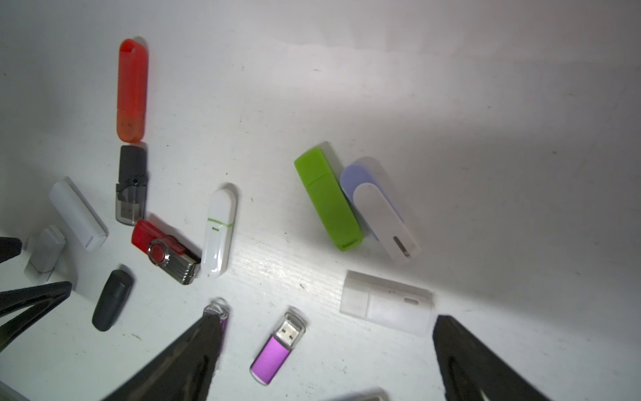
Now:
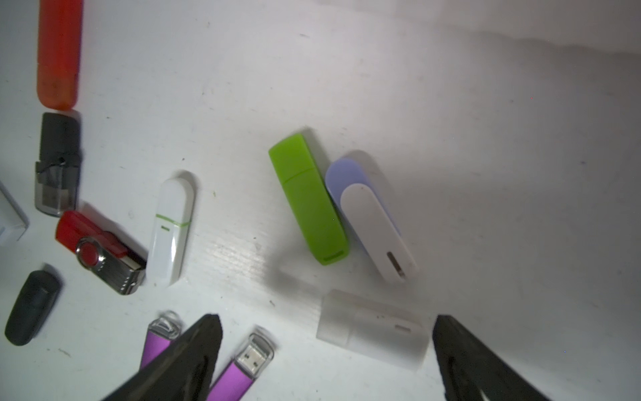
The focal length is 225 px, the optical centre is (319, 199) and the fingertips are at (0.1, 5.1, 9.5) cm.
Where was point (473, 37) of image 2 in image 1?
[453, 59]
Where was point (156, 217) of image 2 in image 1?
[208, 220]
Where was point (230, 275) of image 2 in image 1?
[266, 265]
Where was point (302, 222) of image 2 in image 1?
[324, 217]
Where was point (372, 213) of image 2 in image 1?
[379, 206]
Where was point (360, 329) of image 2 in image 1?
[376, 304]
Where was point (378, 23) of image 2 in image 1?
[375, 55]
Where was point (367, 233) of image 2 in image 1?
[376, 223]
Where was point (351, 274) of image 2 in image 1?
[366, 258]
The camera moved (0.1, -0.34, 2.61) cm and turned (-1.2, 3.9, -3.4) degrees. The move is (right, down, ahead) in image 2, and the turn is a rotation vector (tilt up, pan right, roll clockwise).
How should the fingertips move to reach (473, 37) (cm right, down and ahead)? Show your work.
In image 1: (453, 59)
Lens distortion: small
Corrected for the turn = (453, 59) rotated by (1.2, -3.9, 3.4) degrees = (442, 66)
Parallax in x = 442 - 473 = -31 px
Pixels from centre = 442 - 319 = 123 px
Depth = (focal length × move right - pixels from centre × move ahead) / parallax = (225 × 0.1 - 123 × 2.61) / (-31) = (22.5 - 321.03) / (-31) = -298.53 / (-31) = 9.6 cm
Right of the camera ≈ 6.6 cm
Down from the camera ≈ -6.5 cm
From the fingertips = (right, down, depth) - fingertips = (6.6, -6.5, 9.6) - (0.1, 5.1, 9.5) = (6.5, -11.6, 0.1) cm
Would closing now pinch that exact spot? no
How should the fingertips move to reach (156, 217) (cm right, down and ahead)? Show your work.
In image 1: (208, 220)
Lens distortion: small
Corrected for the turn = (208, 220) rotated by (1.2, -3.9, 3.4) degrees = (187, 209)
Parallax in x = 187 - 156 = 31 px
Pixels from centre = 187 - 319 = -132 px
Depth = (focal length × move right - pixels from centre × move ahead) / parallax = (225 × 0.1 - (-132) × 2.61) / 31 = (22.5 - (-344.52)) / 31 = 367.02 / 31 = 11.8 cm
Right of the camera ≈ -8.5 cm
Down from the camera ≈ 0.8 cm
From the fingertips = (right, down, depth) - fingertips = (-8.5, 0.8, 11.8) - (0.1, 5.1, 9.5) = (-8.6, -4.3, 2.3) cm
Would closing now pinch that exact spot? no
